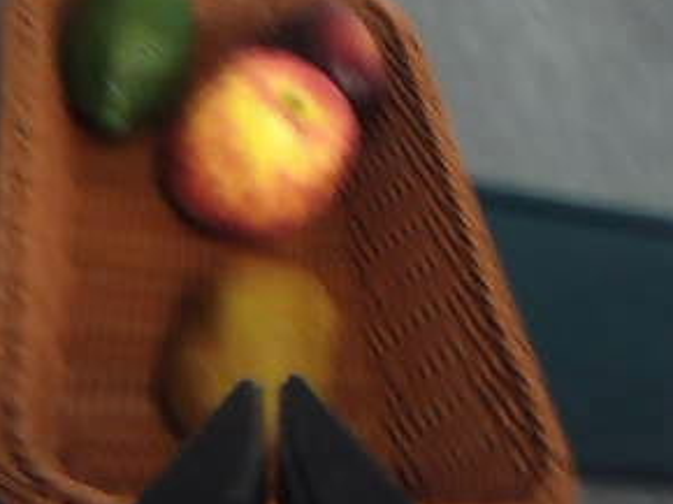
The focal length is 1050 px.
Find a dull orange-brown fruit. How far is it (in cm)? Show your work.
Pixel: (251, 324)
Edge pixels: (168, 344), (337, 344)
Size in the image = 337 − 168 = 169 px
Real size ≈ 5.8 cm
Depth = focal length × real size / size in the image = 1050 × 5.8 / 169 = 36.0 cm
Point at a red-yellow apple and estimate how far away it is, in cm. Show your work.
Pixel: (261, 142)
Edge pixels: (222, 231), (306, 62)
Size in the image = √((306 − 222)² + (231 − 62)²) = 189 px
Real size ≈ 7.5 cm
Depth = focal length × real size / size in the image = 1050 × 7.5 / 189 = 41.7 cm
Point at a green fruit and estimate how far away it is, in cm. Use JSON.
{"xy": [126, 47], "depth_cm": 42.1}
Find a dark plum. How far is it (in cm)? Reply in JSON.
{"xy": [337, 40], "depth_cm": 45.8}
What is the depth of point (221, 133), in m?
0.40
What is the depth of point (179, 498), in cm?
9.3
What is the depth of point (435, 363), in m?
0.40
